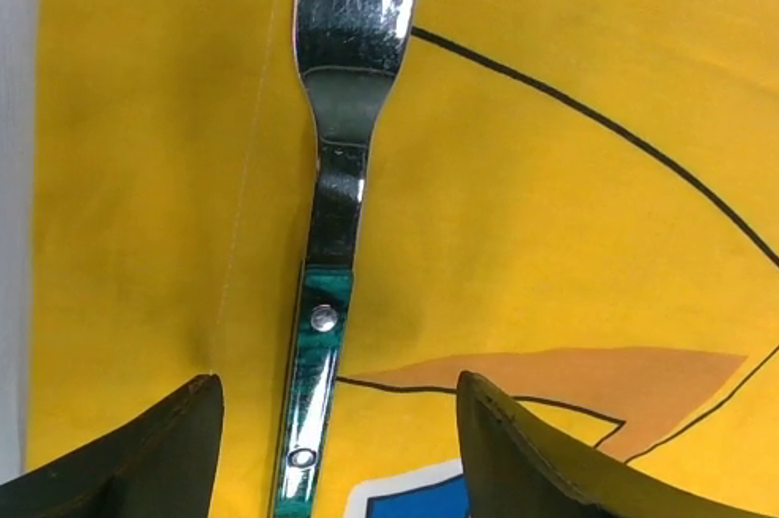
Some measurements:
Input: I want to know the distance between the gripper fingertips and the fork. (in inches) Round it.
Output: approximately 3 in
